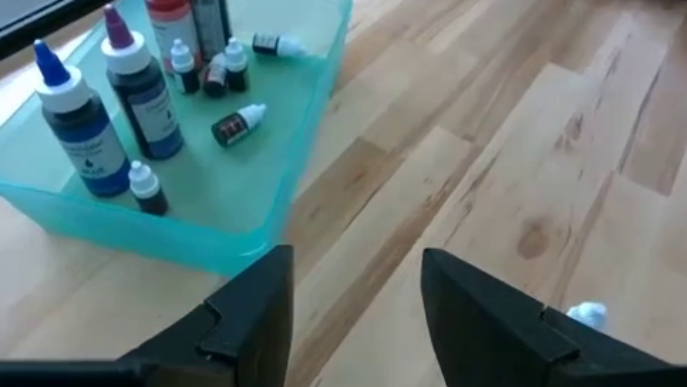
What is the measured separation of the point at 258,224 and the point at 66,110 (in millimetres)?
138

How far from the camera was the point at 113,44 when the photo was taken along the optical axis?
0.275 m

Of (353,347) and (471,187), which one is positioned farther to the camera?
(471,187)

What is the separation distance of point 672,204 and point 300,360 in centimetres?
30.6

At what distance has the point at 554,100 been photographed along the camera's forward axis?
0.422 meters

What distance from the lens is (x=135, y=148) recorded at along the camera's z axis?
352mm

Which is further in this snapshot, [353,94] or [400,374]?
[353,94]

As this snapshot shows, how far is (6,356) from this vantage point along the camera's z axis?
256 mm

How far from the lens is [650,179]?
0.376 metres

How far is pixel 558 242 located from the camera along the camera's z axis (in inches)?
13.14

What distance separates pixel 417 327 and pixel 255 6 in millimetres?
306

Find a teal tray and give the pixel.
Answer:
[78, 201]

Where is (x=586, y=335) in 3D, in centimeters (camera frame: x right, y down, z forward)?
(3.5, 2.0, 6.8)

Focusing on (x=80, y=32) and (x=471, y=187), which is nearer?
(x=471, y=187)

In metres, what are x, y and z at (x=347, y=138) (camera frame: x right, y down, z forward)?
(0.003, -0.045, 0.376)

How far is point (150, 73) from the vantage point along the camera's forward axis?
0.292 m

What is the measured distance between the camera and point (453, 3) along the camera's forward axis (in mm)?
502

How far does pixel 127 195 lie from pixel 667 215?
402 mm
